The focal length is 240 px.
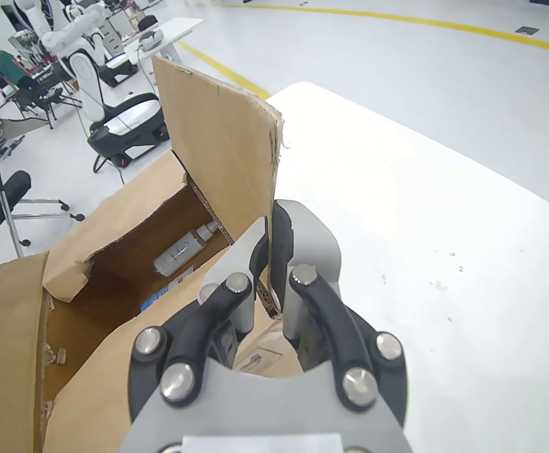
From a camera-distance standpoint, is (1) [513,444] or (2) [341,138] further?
(2) [341,138]

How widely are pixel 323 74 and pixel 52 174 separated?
2.962 m

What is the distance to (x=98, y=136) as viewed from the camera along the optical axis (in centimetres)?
178.8

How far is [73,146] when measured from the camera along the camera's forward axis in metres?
2.742

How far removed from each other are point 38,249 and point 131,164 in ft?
3.131

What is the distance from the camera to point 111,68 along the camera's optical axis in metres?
3.448

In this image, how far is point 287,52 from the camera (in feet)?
7.509

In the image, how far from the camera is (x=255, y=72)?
2.286 m

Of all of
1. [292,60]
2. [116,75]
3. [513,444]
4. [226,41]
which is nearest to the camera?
[513,444]

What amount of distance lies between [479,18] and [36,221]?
13.005 feet

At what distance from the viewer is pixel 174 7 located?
16.138 ft

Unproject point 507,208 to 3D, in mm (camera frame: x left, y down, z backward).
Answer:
(-308, -23, -301)

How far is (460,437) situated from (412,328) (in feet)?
0.343

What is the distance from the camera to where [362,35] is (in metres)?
1.982

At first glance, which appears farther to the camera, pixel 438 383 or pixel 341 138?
pixel 341 138

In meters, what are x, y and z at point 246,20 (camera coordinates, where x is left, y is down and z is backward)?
(0.422, -3.013, -3.345)

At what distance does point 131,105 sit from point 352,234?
2259 millimetres

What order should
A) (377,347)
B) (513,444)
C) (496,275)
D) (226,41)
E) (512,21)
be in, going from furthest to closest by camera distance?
(226,41), (512,21), (496,275), (513,444), (377,347)

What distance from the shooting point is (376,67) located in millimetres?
1657

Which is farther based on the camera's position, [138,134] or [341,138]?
[138,134]

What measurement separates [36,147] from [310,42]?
395.6 centimetres

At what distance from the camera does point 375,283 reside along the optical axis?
0.313 meters

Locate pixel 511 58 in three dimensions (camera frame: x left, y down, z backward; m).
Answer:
(-1.412, -0.997, -1.268)
